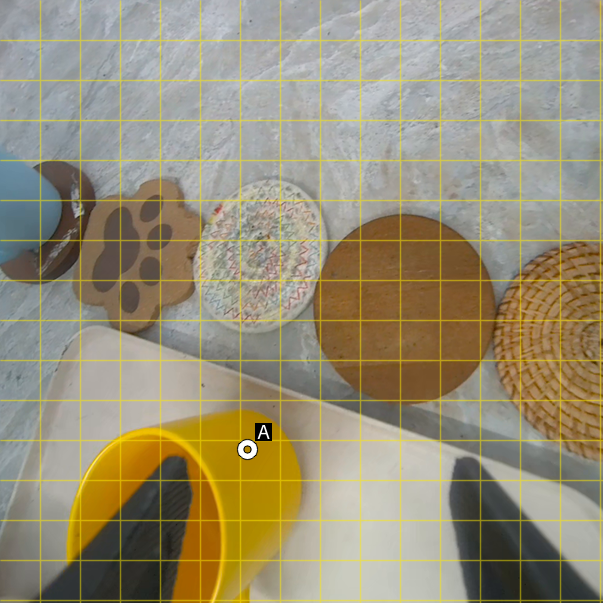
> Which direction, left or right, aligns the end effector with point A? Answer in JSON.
{"estimate": "left"}
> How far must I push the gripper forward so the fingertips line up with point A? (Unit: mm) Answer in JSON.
{"estimate_mm": 76}
